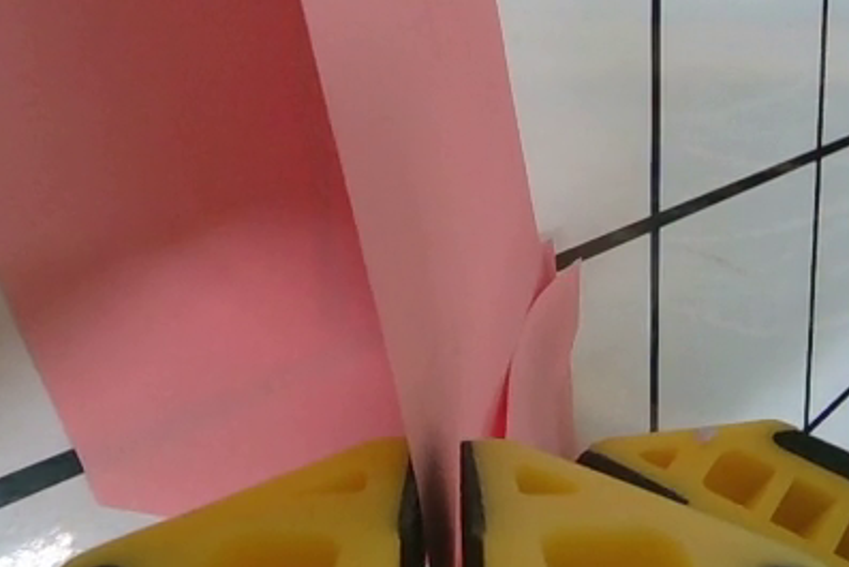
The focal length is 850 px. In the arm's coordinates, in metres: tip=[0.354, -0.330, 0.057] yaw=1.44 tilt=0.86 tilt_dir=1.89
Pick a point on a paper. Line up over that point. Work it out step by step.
Paper: at (191, 11)
Spot straight below the gripper: (223, 371)
Gap right in the image ≈ -0.003 m
Gap up in the image ≈ 0.052 m
Image right, in the arm's axes = (cos(yaw), sin(yaw)) = (cos(1.44), sin(1.44)) = (0.130, 0.991)
Image up, in the arm's axes = (-sin(yaw), cos(yaw)) = (-0.991, 0.130)
Move = gap right × image right + gap up × image up = -0.003 × (0.130, 0.991) + 0.052 × (-0.991, 0.130) = (-0.052, 0.004) m
Goal = tip + move = (0.354, -0.330) + (-0.052, 0.004) = (0.302, -0.326) m
Length of the move = √((-0.052)² + 0.004²) = 0.052 m
Lined up before the move (within 0.02 m)? 0.052 ≥ 0.02, so no
